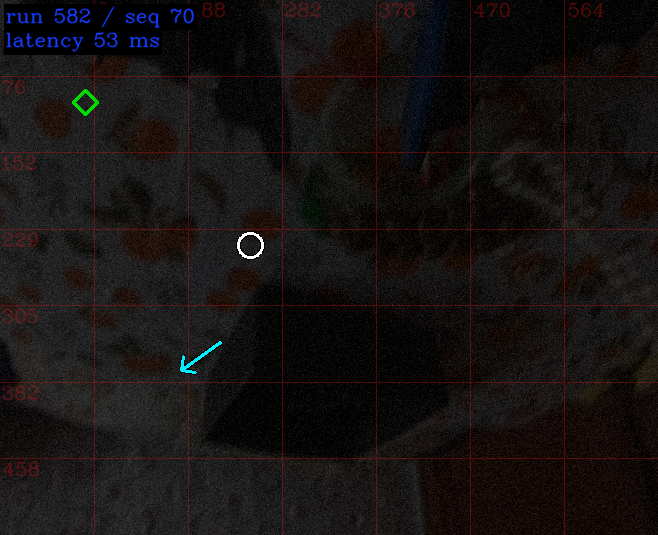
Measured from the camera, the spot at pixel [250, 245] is 20.6cm away.
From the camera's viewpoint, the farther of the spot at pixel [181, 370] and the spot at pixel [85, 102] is the spot at pixel [181, 370].
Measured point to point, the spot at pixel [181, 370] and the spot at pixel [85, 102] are 21.9cm apart.
